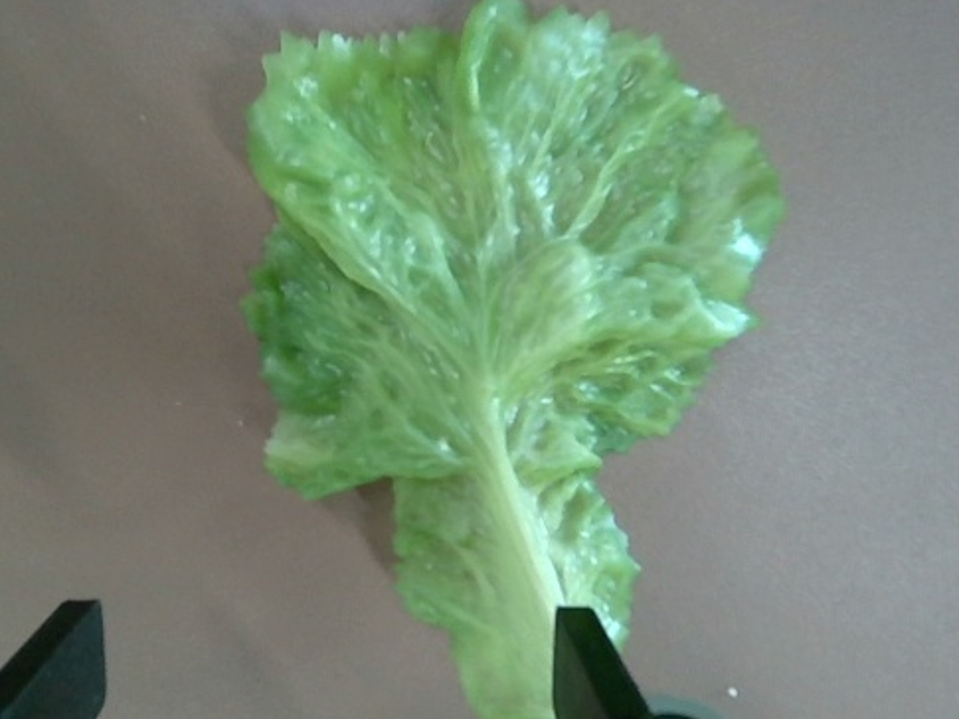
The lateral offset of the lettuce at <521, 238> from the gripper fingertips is 3.9 centimeters right.
